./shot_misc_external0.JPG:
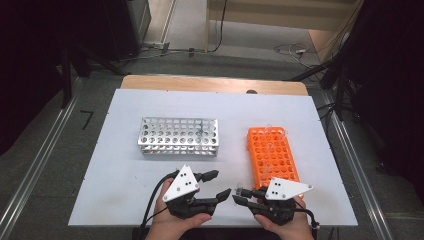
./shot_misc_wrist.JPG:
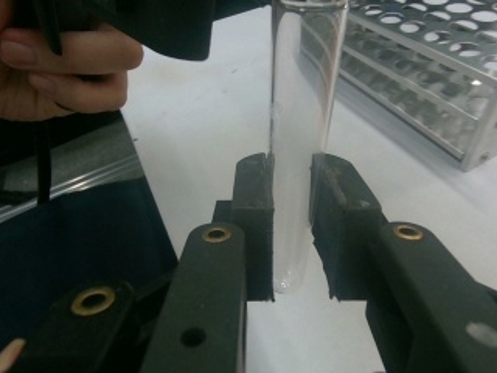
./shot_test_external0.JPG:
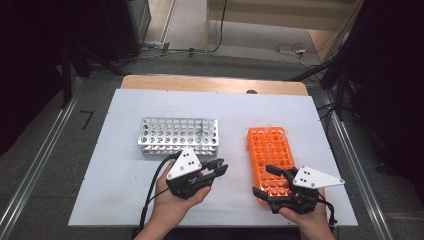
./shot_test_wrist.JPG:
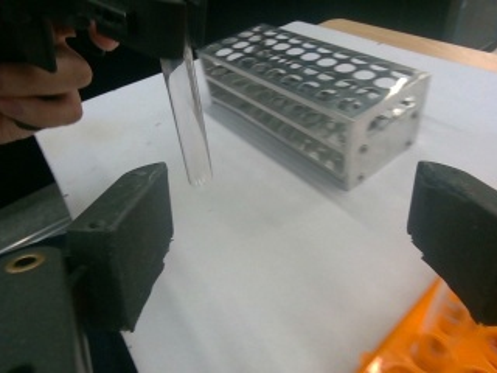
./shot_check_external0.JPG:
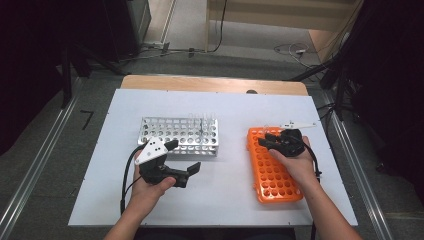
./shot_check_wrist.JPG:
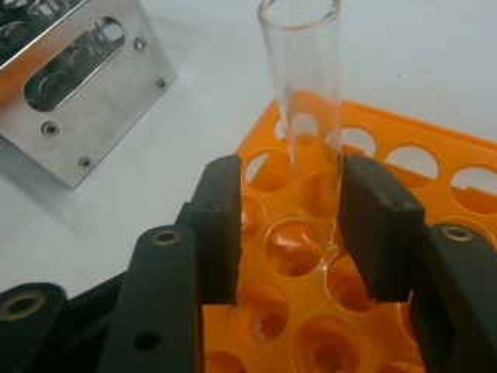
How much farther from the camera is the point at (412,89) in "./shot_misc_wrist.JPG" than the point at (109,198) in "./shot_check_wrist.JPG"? 0.054 metres
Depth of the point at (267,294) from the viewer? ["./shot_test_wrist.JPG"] approximately 0.236 metres
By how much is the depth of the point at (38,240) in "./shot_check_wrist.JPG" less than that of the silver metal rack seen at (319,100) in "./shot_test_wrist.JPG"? 0.084 metres
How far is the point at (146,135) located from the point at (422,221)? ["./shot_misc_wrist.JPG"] approximately 0.251 metres
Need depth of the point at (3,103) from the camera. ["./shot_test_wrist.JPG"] approximately 0.200 metres
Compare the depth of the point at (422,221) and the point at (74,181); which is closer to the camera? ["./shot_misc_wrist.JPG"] the point at (422,221)
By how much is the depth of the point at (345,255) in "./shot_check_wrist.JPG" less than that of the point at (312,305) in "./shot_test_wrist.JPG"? 0.120 metres
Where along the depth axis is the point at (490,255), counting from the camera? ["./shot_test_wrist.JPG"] approximately 0.069 metres
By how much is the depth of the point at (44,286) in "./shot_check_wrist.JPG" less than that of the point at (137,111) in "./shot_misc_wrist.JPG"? 0.298 metres
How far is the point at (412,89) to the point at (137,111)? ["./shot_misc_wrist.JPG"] approximately 0.265 metres
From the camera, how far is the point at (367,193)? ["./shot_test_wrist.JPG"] approximately 0.290 metres
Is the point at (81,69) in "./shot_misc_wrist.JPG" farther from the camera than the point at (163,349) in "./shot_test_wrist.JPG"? nope
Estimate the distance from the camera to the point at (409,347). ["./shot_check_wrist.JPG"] approximately 0.088 metres
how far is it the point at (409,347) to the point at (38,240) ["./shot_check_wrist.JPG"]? approximately 0.192 metres
